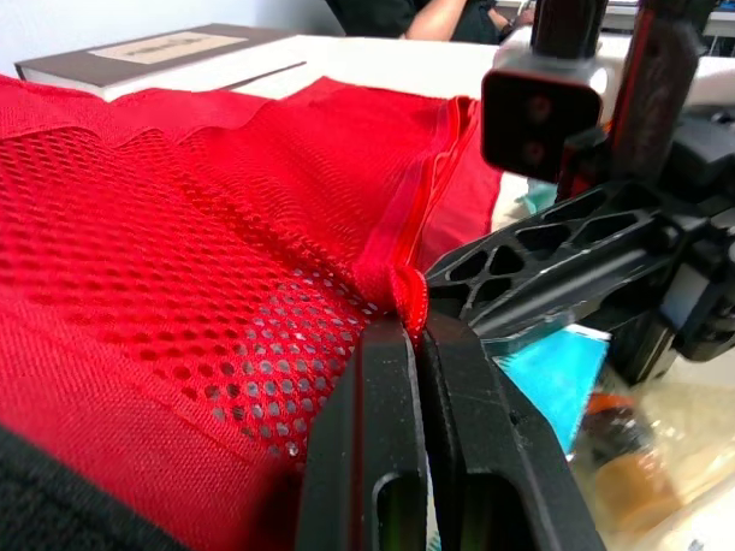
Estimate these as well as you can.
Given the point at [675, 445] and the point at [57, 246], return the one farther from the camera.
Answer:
point at [675, 445]
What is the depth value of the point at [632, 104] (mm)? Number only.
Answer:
115
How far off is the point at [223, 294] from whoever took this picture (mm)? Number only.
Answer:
112
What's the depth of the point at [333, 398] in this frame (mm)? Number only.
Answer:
68
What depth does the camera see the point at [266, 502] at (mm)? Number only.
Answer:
77
